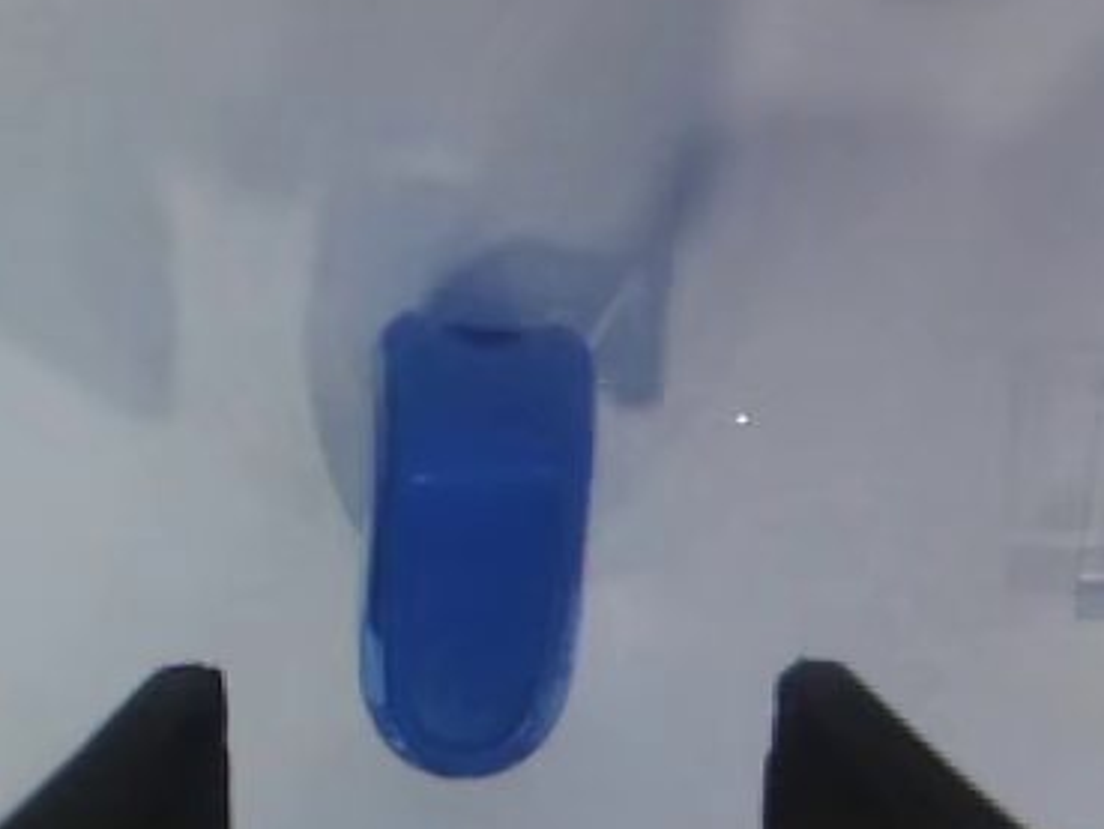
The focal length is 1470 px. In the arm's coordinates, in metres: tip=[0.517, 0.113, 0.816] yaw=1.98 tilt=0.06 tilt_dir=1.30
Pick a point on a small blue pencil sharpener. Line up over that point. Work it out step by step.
Small blue pencil sharpener: at (483, 477)
Going straight down, the gripper lands at: (497, 714)
Gap right in the image ~ -0.001 m
Gap up in the image ~ 0.020 m
Image right, in the arm's axes = (cos(yaw), sin(yaw)) = (cos(1.98), sin(1.98)) = (-0.398, 0.917)
Image up, in the arm's axes = (-sin(yaw), cos(yaw)) = (-0.917, -0.398)
Move = gap right * image right + gap up * image up = -0.001 * (-0.398, 0.917) + 0.020 * (-0.917, -0.398) = (-0.018, -0.009) m
New position = tip + move = (0.517, 0.113) + (-0.018, -0.009) = (0.499, 0.104) m
Distance to move = sqrt((-0.018)**2 + (-0.009)**2) = 0.02012 m
Lined up before the move (within 0.02 m)? 0.02012 >= 0.02, so no
